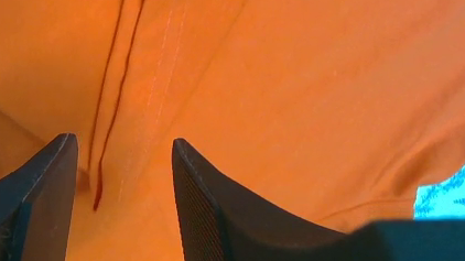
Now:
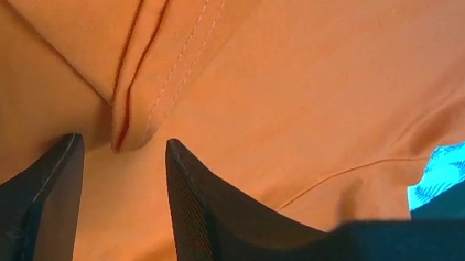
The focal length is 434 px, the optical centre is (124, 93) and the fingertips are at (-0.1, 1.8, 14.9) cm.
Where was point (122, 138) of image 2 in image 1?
[98, 200]
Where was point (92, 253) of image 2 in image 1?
out of view
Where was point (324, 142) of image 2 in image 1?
[300, 190]
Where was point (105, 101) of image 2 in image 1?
[83, 172]
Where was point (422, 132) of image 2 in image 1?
[403, 173]
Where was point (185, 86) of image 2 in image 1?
[146, 153]
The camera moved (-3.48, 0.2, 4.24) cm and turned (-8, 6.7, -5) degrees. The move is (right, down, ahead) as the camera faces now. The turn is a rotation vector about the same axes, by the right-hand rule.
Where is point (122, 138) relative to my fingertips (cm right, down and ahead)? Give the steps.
Match in image 1: (98, 200)
Lens distortion: small
Without the rotation = (98, 200) rotated by (8, -6.7, 5) degrees = (41, 134)
Disparity in x = 41 - 122 = -81 px
Pixels from centre = 41 - 124 = -83 px
Depth = (focal length * move right - pixels from centre * move ahead) / disparity = (434 * (-3.48) - (-83) * 4.24) / (-81) = (-1510.32 - (-351.92)) / (-81) = -1158.4 / (-81) = 14.3 cm
Right of the camera = (x - centre x) * depth / focal length = (122 - 124) * 14.3 / 434 = -0.1 cm
Down from the camera = (y - centre y) * depth / focal length = (138 - 93) * 14.3 / 434 = 1.5 cm
From the fingertips = (right, down, depth) - fingertips = (-0.1, 1.5, 14.3) - (-0.1, 1.8, 14.9) = (0.0, -0.3, -0.6) cm
Would closing now pinch that exact spot? yes
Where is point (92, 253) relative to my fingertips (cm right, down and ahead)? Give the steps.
Match in image 1: out of view, so can't triangulate
Depth by eye ~ 19.0 cm
Right of the camera = (x - centre x) * depth / focal length = (92 - 124) * 19.0 / 434 = -1.4 cm
Down from the camera = (y - centre y) * depth / focal length = (253 - 93) * 19.0 / 434 = 7.0 cm
From the fingertips = (right, down, depth) - fingertips = (-1.4, 7.0, 19.0) - (-0.1, 1.8, 14.9) = (-1.3, 5.2, 4.1) cm
Would closing now pinch that exact spot? no
